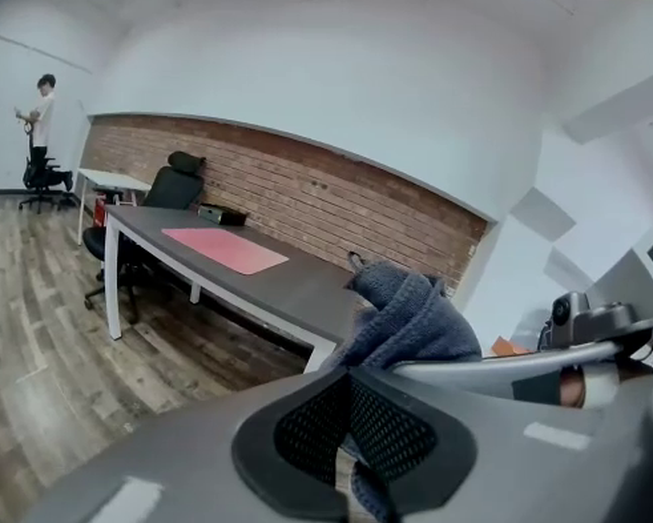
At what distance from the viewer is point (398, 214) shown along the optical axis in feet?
3.911

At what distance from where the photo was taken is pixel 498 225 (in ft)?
3.081

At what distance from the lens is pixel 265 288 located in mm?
617

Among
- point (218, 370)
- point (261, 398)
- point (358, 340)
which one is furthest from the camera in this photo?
point (218, 370)

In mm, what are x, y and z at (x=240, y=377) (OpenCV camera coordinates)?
(-543, 699, 1081)

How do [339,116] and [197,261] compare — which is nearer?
[197,261]

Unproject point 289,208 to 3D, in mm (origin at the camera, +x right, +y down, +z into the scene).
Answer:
(-251, -358, 1329)

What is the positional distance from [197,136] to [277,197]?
3.270 feet

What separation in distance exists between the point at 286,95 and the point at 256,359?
176.5 centimetres

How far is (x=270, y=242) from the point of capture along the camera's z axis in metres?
1.206

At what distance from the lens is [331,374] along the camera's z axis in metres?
0.095

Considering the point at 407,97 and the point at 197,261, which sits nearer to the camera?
the point at 197,261

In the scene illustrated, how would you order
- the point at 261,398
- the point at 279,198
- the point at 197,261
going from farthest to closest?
the point at 279,198
the point at 197,261
the point at 261,398

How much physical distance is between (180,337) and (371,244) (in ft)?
4.681

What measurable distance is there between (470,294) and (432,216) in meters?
0.534

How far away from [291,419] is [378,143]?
125.0 centimetres

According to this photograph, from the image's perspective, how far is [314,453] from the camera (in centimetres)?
6.7

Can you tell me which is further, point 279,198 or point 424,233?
point 279,198

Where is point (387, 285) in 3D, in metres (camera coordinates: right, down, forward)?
(0.031, 0.012, 0.098)

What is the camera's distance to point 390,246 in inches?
48.14

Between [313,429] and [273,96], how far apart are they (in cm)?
160.9

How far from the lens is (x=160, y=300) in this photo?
138.3cm

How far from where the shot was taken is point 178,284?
1618 millimetres
